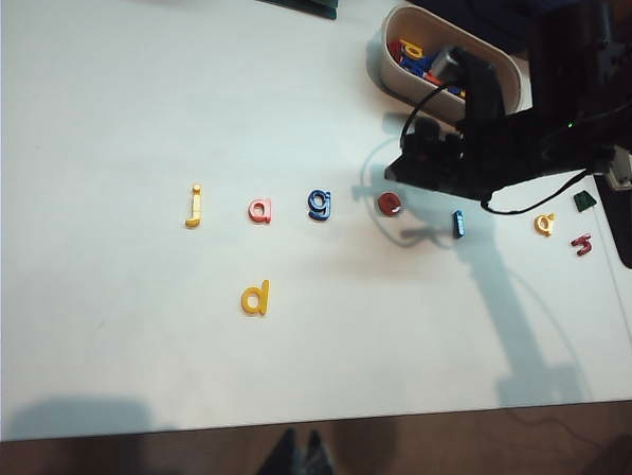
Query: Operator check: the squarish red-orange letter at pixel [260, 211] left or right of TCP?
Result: Easy: left.
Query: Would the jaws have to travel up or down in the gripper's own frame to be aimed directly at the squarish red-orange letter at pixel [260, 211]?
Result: Move the gripper down.
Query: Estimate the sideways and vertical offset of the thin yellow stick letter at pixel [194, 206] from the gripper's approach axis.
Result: Move 13.5 cm to the left and 9.6 cm down.
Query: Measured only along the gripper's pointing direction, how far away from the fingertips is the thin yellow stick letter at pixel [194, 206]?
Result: Something like 34.4 cm.
